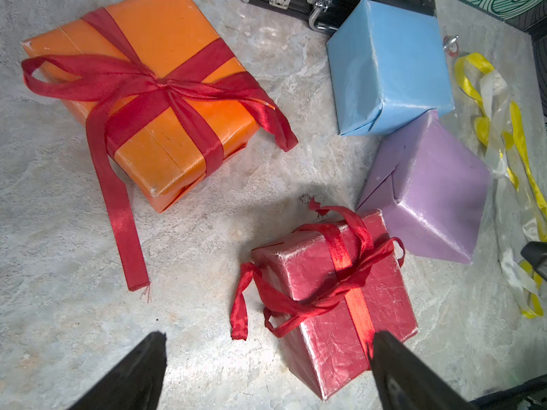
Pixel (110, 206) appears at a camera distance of 22 cm.
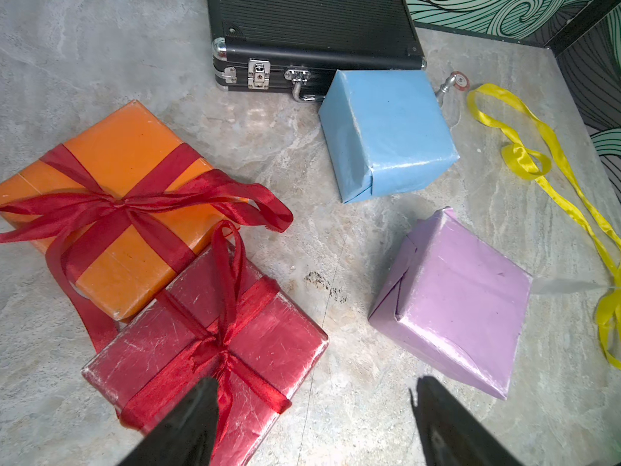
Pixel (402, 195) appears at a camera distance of 38 cm.
